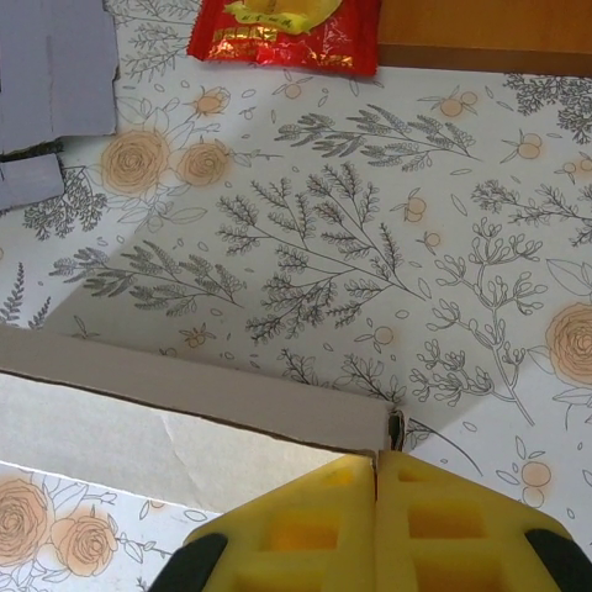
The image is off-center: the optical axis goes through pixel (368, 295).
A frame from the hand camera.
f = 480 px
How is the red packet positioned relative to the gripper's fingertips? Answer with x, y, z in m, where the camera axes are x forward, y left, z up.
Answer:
0.167, 0.016, 0.171
